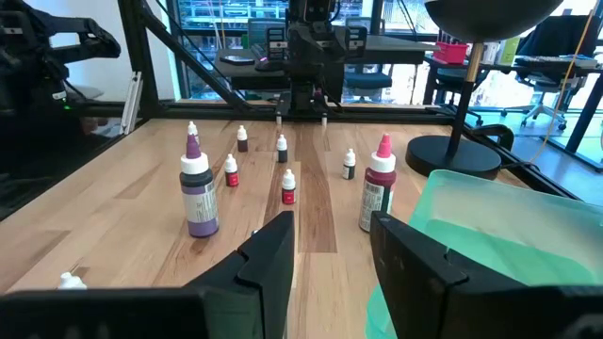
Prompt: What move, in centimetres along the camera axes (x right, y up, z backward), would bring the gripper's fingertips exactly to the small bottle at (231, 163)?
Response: (-12.0, 2.9, -33.3)

